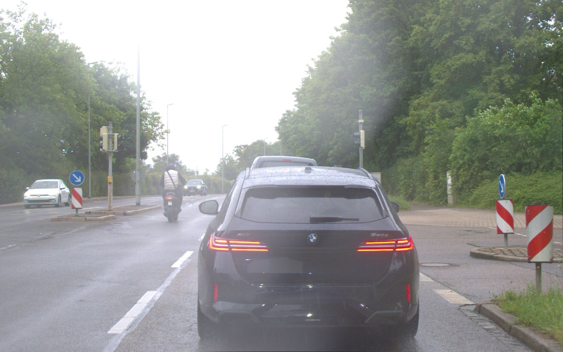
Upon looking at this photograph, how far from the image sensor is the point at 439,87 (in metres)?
51.5

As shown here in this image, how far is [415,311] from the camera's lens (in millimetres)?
7511

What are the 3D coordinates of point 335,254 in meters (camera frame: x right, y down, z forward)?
(0.42, 0.61, 7.53)

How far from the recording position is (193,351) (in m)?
7.46

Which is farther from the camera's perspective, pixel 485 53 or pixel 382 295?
pixel 485 53

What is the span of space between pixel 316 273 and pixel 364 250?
0.39 meters

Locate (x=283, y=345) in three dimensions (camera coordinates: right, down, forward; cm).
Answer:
(3, 128, 748)

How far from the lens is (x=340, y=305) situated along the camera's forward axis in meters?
7.51

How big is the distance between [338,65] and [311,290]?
53.7 meters

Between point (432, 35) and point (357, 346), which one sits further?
point (432, 35)

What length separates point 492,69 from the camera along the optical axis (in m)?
45.8

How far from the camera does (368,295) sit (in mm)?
7516

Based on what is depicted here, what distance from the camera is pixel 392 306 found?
7502 millimetres

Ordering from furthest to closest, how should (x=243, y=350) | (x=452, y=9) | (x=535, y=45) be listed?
(x=452, y=9)
(x=535, y=45)
(x=243, y=350)

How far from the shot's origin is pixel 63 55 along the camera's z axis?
68934 mm

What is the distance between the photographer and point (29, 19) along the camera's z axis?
7354 cm

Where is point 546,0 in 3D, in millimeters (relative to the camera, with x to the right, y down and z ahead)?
(12348, -7910, 46489)

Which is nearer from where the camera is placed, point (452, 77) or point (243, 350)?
point (243, 350)

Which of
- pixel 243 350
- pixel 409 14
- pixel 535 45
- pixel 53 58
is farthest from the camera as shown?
pixel 53 58

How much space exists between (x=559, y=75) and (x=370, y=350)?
42.0 metres

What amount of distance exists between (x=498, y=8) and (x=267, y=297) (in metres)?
44.3

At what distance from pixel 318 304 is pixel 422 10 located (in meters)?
47.5

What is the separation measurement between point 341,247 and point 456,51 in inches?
1622
